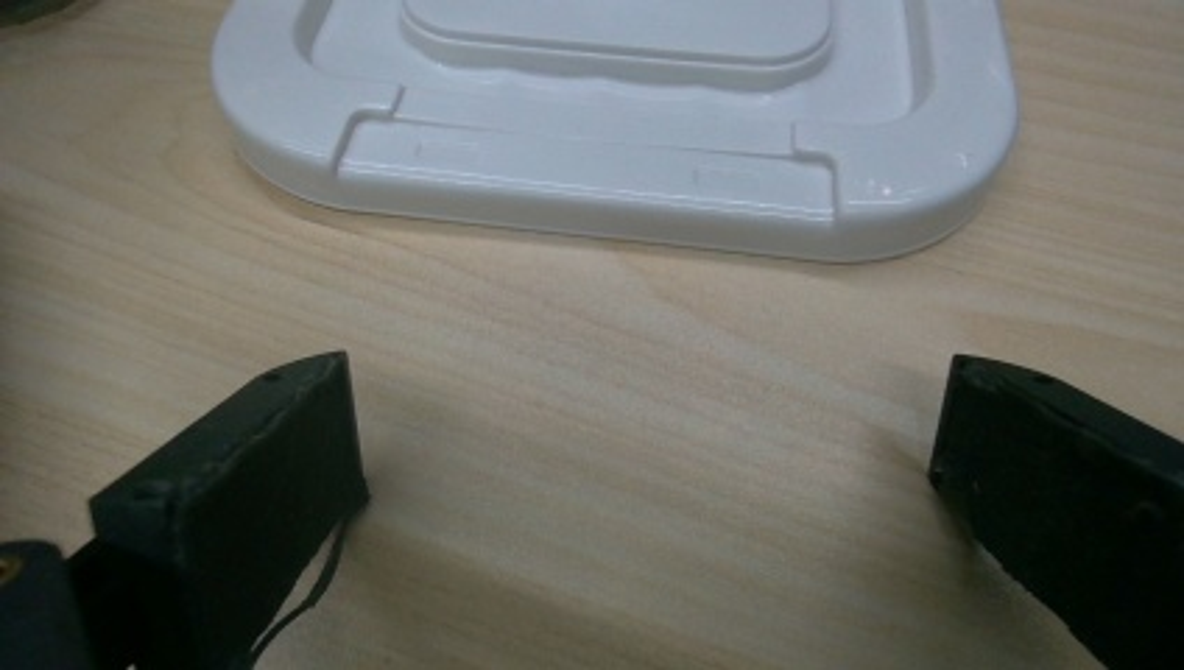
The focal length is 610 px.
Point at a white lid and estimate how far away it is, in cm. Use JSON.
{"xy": [766, 127], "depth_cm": 12.4}
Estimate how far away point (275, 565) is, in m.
0.065
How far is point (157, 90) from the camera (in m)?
0.139
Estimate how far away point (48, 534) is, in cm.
9.4
